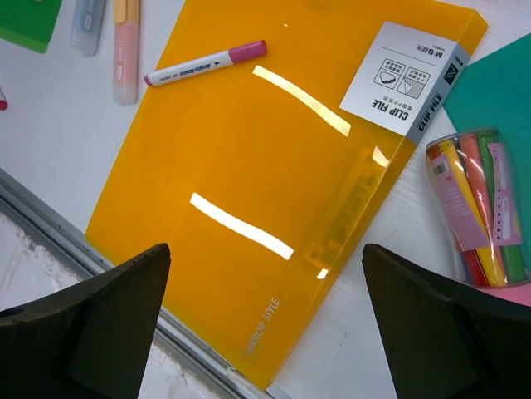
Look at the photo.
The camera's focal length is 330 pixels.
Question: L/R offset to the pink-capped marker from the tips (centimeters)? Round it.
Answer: Left by 5 cm

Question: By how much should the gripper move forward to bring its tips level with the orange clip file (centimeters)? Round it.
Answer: 11 cm

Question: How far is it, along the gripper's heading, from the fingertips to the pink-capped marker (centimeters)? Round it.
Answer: 19 cm

